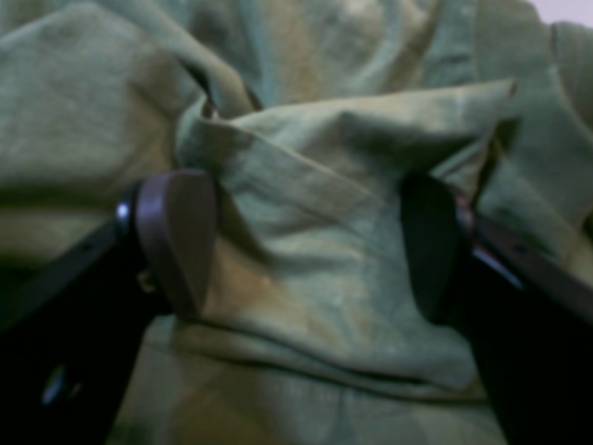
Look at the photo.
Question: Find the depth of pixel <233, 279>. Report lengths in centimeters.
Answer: 10.0 centimeters

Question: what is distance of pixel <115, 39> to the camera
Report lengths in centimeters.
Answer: 9.9 centimeters

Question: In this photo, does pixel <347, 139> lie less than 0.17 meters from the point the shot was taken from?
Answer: yes

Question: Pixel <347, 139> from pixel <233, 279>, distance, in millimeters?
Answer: 52 millimeters

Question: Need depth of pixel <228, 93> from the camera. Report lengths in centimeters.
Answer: 10.2 centimeters

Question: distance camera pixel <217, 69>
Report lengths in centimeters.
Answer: 10.1 centimeters

